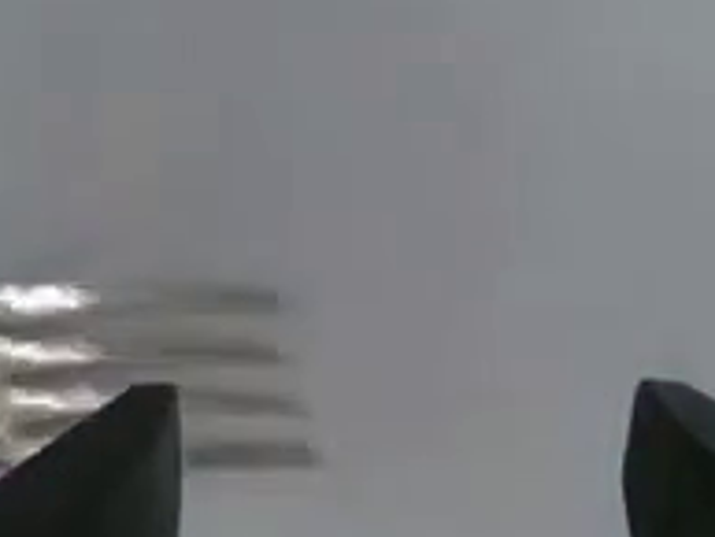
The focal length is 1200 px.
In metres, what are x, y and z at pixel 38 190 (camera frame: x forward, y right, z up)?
(0.159, -0.043, 0.011)

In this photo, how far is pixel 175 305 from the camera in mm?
165

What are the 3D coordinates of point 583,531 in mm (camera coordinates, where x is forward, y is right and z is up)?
(181, 33, -39)

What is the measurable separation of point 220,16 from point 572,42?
0.158 feet

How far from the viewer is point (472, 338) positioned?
172mm

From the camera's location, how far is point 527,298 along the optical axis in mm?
172

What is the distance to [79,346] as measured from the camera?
16.4 cm

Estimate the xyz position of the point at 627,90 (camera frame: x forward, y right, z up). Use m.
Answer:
(0.167, 0.037, 0.025)

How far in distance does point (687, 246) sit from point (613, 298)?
1.3 cm

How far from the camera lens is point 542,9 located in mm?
163

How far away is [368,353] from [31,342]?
4.7 centimetres

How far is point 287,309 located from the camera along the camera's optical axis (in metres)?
0.167

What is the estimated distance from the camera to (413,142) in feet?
0.541

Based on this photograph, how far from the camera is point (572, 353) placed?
0.175 m

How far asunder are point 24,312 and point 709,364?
98 mm

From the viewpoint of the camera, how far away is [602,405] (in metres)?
0.177
